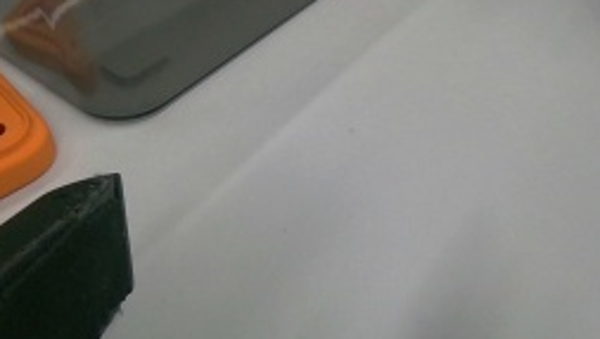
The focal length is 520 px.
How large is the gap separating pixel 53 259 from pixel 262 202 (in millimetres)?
109

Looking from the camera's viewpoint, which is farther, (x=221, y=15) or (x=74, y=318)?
(x=221, y=15)

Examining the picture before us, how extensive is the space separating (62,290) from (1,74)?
0.152 metres

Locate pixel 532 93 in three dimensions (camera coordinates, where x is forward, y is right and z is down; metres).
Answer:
(0.217, 0.101, -0.033)

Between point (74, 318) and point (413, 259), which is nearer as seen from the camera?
point (74, 318)

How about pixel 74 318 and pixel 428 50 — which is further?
pixel 428 50

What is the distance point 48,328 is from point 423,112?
0.547ft

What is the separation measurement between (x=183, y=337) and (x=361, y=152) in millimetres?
89

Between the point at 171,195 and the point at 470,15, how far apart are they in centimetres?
17.2

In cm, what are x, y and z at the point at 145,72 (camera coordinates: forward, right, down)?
(19.4, -5.7, -3.6)

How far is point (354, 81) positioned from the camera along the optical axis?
0.215 m

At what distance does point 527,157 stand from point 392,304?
0.278 feet

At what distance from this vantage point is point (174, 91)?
0.201 m

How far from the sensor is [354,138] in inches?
7.69

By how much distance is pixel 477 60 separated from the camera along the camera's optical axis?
229mm

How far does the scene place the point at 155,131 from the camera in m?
0.193

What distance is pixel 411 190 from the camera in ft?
0.593

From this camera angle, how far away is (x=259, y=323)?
0.149 meters

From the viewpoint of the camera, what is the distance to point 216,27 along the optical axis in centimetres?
20.3

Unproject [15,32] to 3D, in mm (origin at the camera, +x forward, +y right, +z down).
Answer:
(188, -100, -49)

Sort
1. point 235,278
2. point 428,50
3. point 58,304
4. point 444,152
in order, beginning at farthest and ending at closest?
1. point 428,50
2. point 444,152
3. point 235,278
4. point 58,304

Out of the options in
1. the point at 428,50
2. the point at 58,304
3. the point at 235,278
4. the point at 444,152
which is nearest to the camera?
the point at 58,304

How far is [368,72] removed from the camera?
0.220 metres
